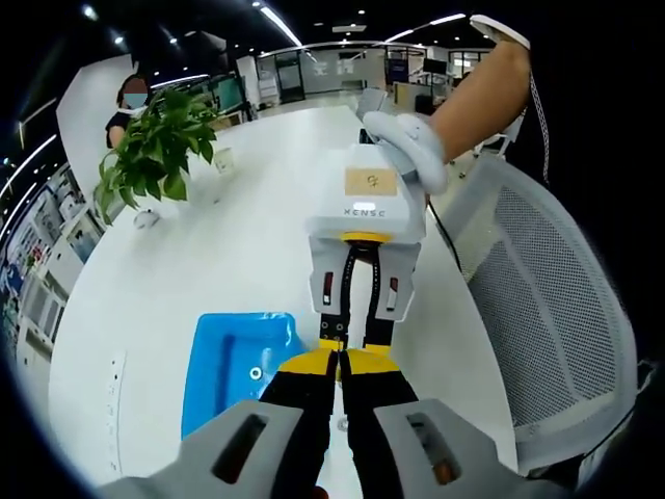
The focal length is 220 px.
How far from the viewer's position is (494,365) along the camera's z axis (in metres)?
0.189

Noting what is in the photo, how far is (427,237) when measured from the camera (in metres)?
0.347

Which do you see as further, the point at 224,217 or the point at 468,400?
the point at 224,217

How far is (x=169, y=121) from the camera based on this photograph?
322 millimetres

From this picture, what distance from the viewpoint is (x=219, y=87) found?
110.1 cm

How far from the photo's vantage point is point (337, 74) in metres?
4.152

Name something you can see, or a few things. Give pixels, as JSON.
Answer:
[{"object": "mesh chair", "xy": [551, 300]}]

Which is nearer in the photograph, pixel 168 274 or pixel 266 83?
pixel 168 274

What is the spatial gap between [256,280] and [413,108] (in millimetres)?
5128

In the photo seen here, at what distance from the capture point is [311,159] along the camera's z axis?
2.002ft

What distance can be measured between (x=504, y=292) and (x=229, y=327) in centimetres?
38.6

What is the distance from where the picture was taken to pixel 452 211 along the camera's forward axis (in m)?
0.336

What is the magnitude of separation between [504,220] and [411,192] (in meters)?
0.252

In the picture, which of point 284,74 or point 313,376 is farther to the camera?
point 284,74

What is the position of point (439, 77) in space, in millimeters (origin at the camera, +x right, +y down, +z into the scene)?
(2406, -4089, 3562)

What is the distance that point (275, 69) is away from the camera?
392.0cm

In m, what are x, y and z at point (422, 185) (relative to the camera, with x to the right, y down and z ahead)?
(0.049, -0.037, 0.116)
